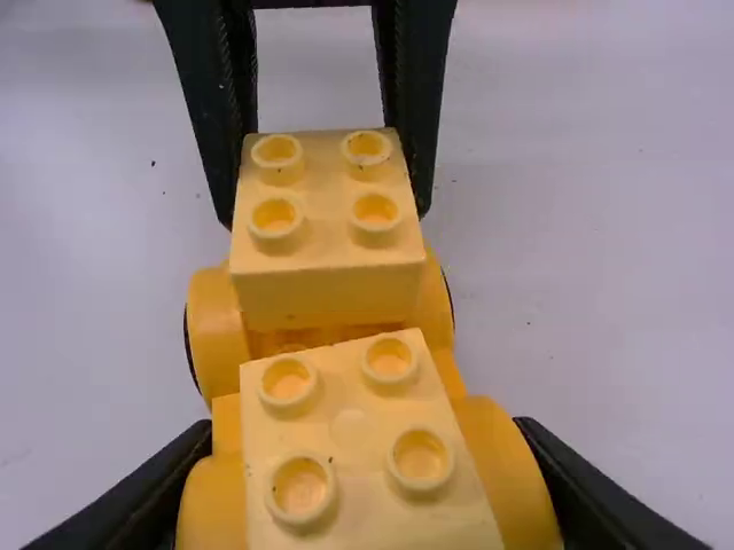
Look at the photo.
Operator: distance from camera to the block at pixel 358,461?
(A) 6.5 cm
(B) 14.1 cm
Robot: (A) 6.5 cm
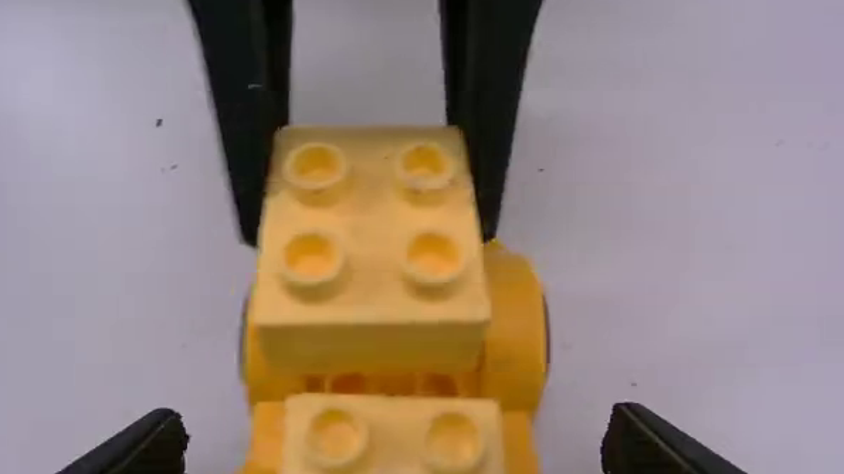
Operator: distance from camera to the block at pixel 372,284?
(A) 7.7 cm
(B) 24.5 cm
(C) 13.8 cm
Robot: (A) 7.7 cm
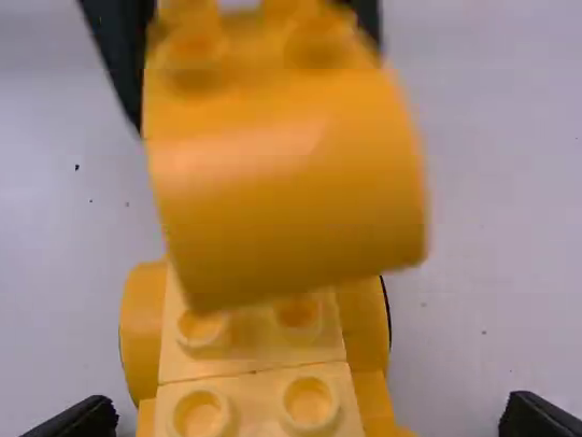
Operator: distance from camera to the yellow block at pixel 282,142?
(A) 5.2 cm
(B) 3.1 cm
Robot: (A) 5.2 cm
